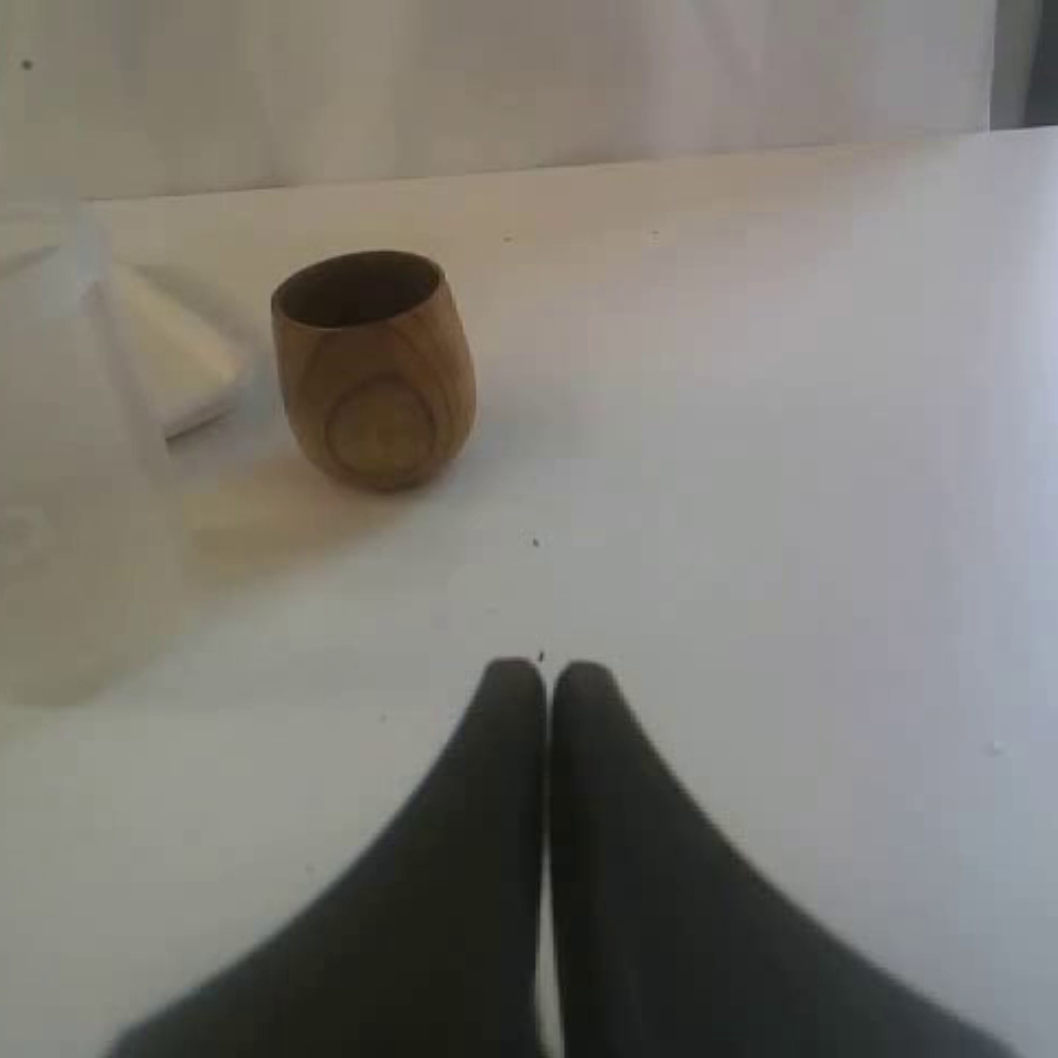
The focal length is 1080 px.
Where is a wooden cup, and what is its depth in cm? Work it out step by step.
Location: (375, 375)
Endpoints: (359, 252), (393, 492)
Size in pixels = √((393 − 359)² + (492 − 252)²) = 242 px
Physical size ≈ 10.3 cm
Distance = focal length × physical size ÷ size in pixels = 1080 × 10.3 ÷ 242 = 46.0 cm
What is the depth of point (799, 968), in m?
0.065
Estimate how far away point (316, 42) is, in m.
0.734
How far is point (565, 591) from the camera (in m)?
0.403
